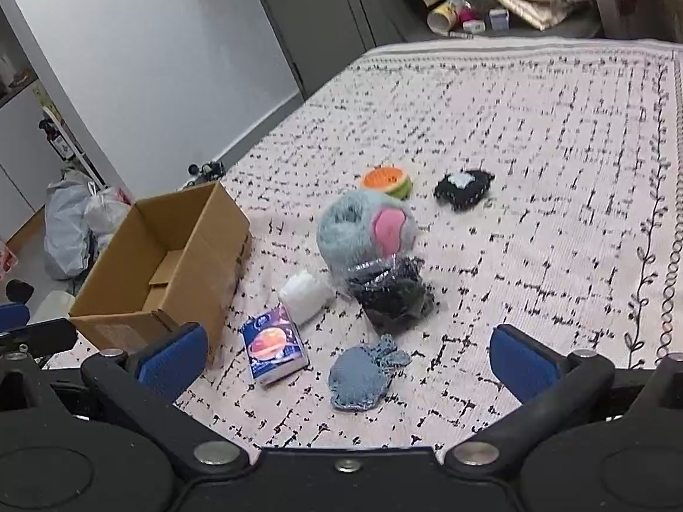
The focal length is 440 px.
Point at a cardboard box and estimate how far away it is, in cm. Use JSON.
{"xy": [198, 239], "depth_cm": 45.7}
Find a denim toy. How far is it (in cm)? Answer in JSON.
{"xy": [359, 378], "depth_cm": 33.9}
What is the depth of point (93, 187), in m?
1.501
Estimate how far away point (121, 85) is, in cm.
138.1
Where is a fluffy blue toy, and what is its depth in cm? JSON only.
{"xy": [366, 226], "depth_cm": 39.7}
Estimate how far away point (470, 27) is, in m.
0.930
